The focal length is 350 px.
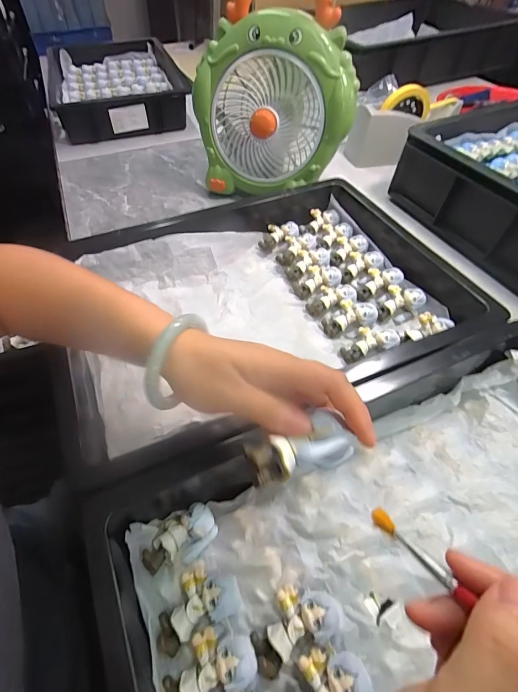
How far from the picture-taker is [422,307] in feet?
1.445

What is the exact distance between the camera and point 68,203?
2.037 feet

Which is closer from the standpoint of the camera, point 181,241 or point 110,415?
point 110,415

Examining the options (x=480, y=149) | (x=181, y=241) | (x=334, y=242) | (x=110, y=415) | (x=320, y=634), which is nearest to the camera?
(x=320, y=634)

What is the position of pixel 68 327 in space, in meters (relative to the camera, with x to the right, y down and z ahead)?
(-0.155, -0.016, 0.268)

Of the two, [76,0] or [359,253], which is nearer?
[359,253]

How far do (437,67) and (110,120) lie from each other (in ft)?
2.807

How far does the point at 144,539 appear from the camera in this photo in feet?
0.927

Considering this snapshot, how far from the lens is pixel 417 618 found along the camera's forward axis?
15.6 cm

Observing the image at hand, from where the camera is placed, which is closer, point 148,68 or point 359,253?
point 359,253

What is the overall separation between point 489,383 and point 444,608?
0.288 metres

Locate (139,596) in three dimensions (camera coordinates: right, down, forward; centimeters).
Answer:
(-8.8, 17.7, 25.3)

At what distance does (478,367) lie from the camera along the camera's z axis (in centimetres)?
39.7

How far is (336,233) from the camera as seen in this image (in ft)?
1.711

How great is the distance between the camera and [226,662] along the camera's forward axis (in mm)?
236

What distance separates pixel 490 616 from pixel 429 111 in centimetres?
84.0

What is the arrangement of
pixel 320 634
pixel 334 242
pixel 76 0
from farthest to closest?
pixel 76 0
pixel 334 242
pixel 320 634

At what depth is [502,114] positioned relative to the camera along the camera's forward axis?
63.8 centimetres

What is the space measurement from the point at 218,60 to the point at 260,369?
53.6 centimetres

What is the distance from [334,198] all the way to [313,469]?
38.8 centimetres

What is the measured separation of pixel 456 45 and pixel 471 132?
51.4 cm

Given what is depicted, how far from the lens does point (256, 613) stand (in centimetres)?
27.5

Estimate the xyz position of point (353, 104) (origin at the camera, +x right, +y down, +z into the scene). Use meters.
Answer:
(0.133, -0.357, 0.524)
